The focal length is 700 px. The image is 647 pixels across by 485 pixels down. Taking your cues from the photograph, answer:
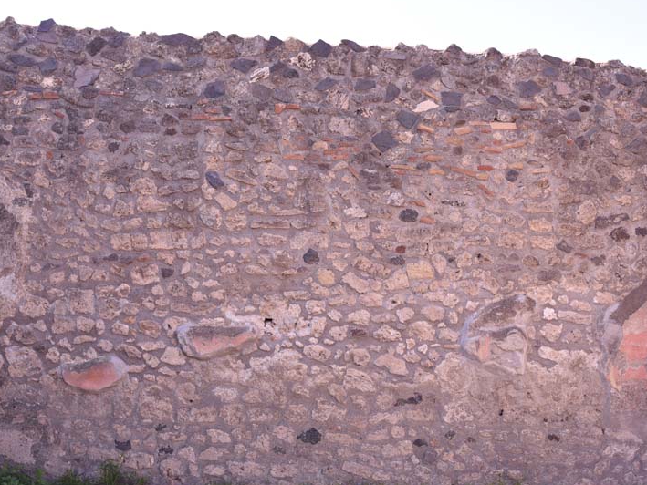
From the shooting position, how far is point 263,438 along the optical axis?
4248 mm

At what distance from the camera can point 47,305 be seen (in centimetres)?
417

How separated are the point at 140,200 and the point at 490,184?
2.21m

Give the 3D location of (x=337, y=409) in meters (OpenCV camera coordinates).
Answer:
(0.08, 1.03, 4.30)

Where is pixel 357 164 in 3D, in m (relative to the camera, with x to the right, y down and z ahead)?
(0.21, -0.49, 4.44)

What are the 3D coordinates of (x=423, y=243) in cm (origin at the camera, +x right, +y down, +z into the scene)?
(63, 1, 445)

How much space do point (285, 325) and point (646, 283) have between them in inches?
91.3

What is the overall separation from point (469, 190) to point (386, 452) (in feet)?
5.63

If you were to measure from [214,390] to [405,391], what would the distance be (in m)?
1.18

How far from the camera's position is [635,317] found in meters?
4.58

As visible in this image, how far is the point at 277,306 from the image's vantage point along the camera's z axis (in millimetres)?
4320

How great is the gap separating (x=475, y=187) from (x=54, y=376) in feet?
9.43

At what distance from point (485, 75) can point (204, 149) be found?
6.15 ft

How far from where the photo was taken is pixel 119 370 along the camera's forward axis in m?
4.17

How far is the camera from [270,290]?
432 centimetres

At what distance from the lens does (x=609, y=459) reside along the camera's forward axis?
4.50 m

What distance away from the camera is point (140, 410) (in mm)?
4180

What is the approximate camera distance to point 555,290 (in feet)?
14.9
